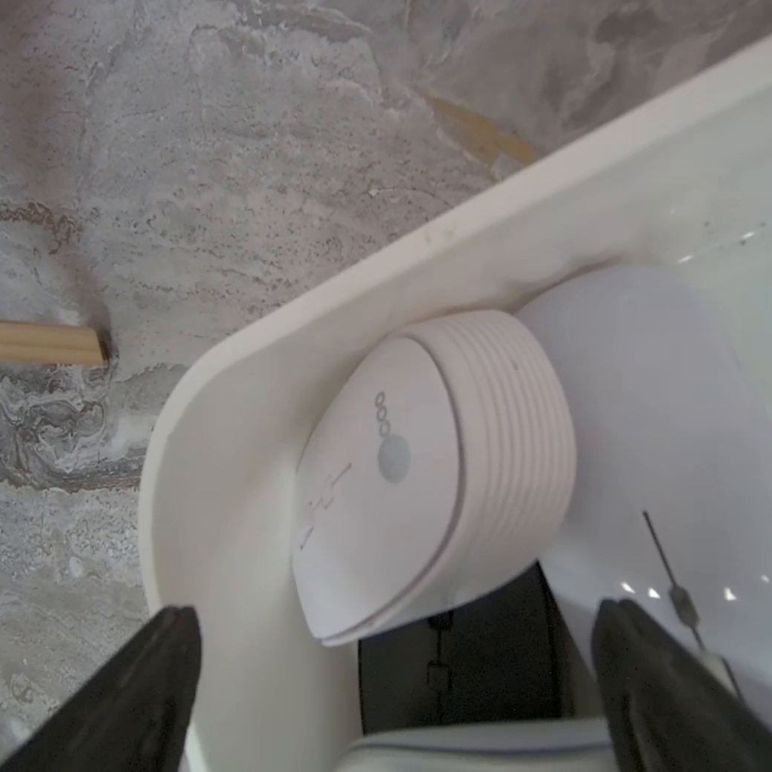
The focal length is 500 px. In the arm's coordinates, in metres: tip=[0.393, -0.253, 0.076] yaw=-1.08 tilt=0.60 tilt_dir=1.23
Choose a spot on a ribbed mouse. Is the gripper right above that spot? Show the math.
Ribbed mouse: at (438, 467)
Spot straight below the gripper: (415, 596)
Error right in the image ≈ 0.006 m
Error up in the image ≈ 0.026 m
Image right, in the arm's axes = (cos(yaw), sin(yaw)) = (cos(-1.08), sin(-1.08)) = (0.471, -0.882)
Image up, in the arm's axes = (-sin(yaw), cos(yaw)) = (0.882, 0.471)
Move = error right · image right + error up · image up = 0.006 · (0.471, -0.882) + 0.026 · (0.882, 0.471) = (0.026, 0.007) m
Goal = tip + move = (0.393, -0.253) + (0.026, 0.007) = (0.419, -0.246) m
Distance to move = √(0.026² + 0.007²) = 0.027 m
Lined up (within 0.02 m)? 0.027 ≥ 0.02, so no
